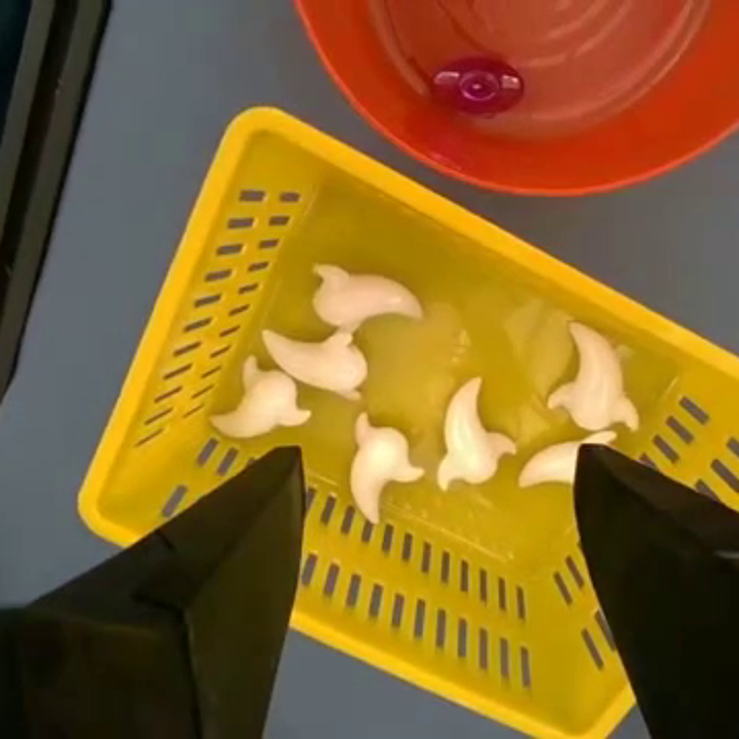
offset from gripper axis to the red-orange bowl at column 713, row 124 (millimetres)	61 right / 55 up
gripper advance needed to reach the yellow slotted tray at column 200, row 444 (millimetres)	88
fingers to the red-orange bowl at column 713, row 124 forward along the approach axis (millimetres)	56
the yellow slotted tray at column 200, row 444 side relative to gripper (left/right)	left
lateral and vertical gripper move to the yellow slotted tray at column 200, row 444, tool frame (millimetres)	67 left / 38 down
